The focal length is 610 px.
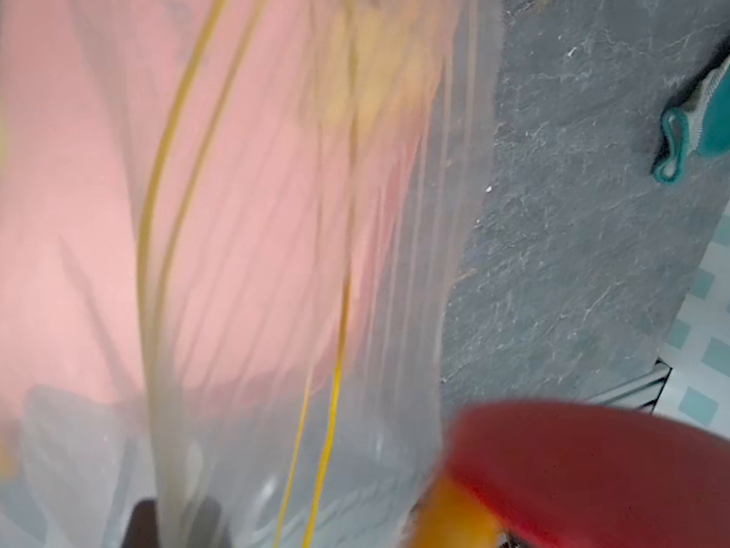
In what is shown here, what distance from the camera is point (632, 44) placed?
47.8 cm

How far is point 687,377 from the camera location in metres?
0.85

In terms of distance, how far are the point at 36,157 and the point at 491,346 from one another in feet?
1.32

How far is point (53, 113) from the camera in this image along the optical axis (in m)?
0.19

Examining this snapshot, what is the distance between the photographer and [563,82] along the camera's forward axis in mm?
438

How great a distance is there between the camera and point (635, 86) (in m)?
0.51

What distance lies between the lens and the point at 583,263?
1.891 feet

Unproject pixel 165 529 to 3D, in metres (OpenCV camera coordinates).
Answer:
(-0.026, 0.032, 0.081)

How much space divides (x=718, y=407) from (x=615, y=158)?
0.41 m

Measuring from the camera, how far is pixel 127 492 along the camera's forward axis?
28.2 centimetres

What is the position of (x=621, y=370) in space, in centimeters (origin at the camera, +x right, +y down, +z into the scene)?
(24.2, 8.4, 75.0)

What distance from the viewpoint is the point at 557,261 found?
542mm

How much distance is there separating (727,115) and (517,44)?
0.29 m

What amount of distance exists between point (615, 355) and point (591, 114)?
0.31 metres

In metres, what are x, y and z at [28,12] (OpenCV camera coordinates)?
(-0.108, -0.081, 0.172)

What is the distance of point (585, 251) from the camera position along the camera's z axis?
22.39 inches
